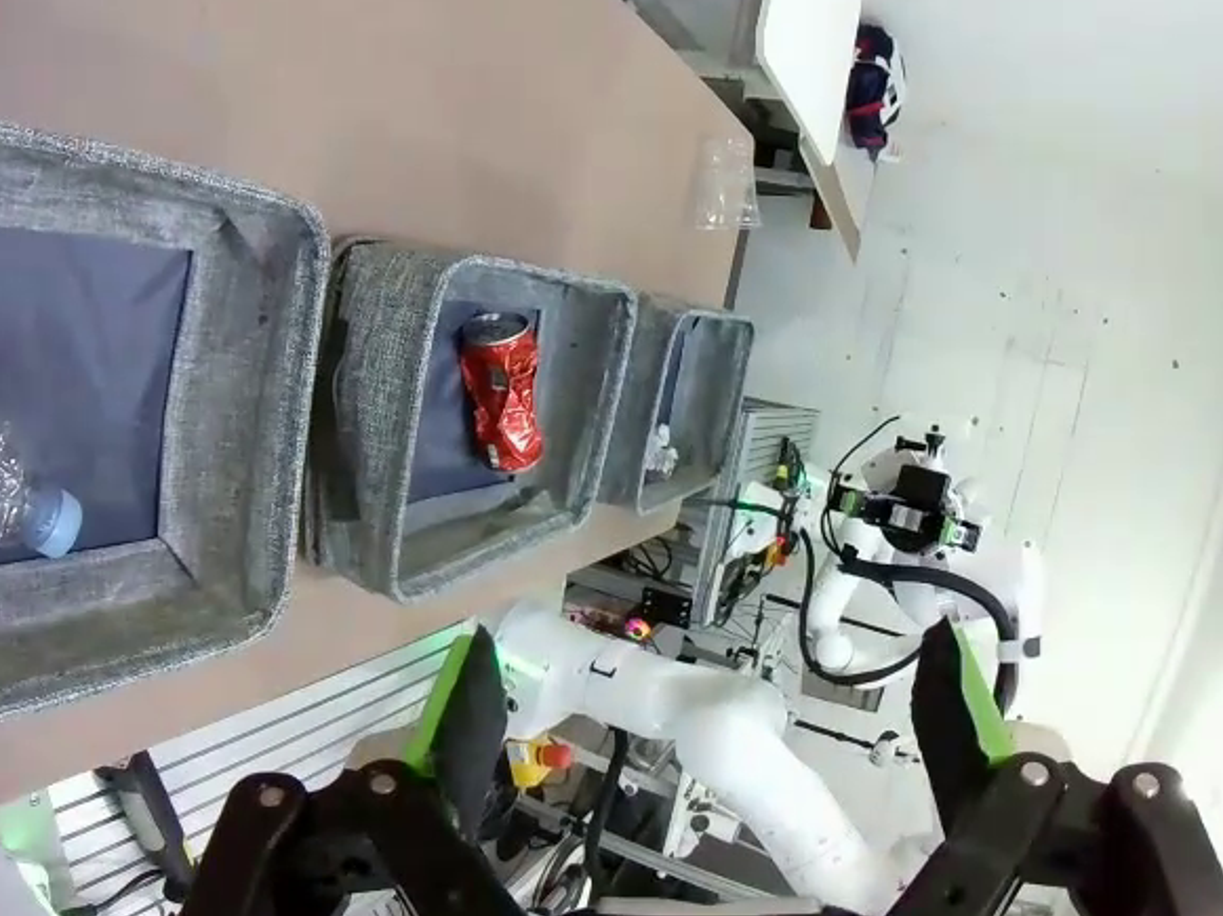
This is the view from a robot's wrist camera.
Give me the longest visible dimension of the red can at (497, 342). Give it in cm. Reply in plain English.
The span of the red can at (497, 342) along its longest direction is 12.5 centimetres.

